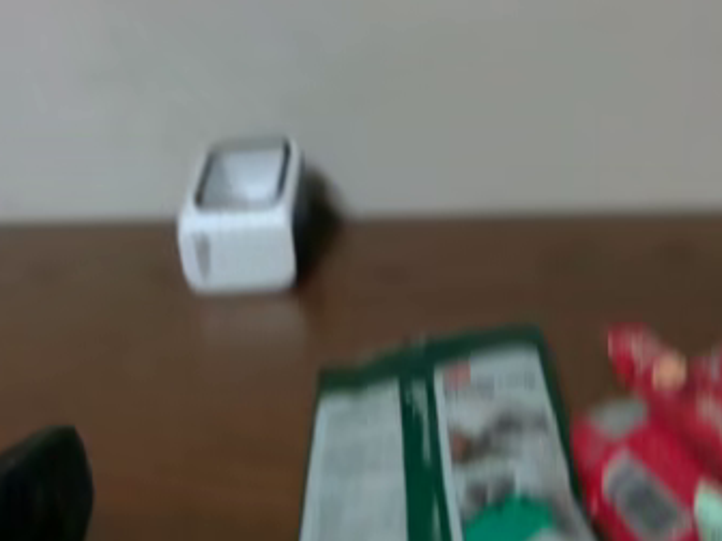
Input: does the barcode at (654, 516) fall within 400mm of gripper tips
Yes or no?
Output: yes
